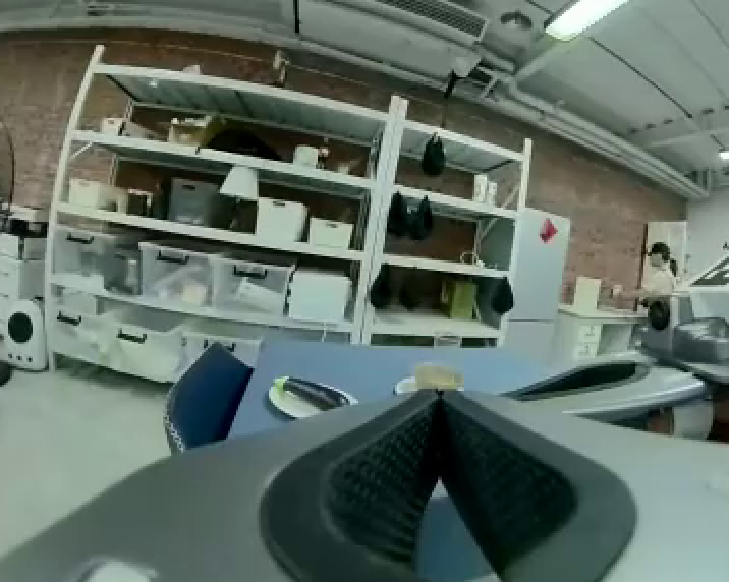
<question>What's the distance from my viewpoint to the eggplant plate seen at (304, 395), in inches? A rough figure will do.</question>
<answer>22</answer>
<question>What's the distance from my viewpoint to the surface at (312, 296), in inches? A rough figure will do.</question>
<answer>66</answer>
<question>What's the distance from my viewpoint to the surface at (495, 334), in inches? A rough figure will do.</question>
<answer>78</answer>
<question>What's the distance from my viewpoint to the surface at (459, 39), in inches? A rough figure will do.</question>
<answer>64</answer>
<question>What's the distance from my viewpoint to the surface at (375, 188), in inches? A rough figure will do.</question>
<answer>67</answer>
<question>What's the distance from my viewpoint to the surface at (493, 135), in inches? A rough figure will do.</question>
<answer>93</answer>
